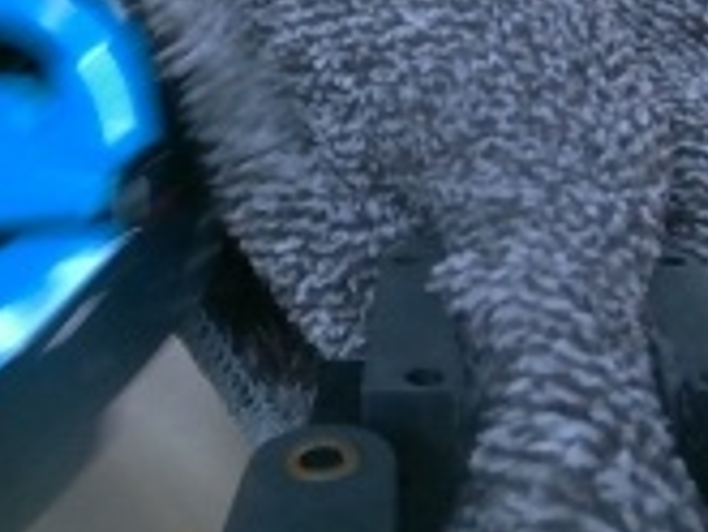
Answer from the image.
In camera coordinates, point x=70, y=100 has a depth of 98 mm.
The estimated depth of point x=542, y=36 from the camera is 98 mm.
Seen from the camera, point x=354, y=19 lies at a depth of 100 mm.
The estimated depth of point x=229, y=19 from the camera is 103 mm.
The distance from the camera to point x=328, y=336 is 93 mm.
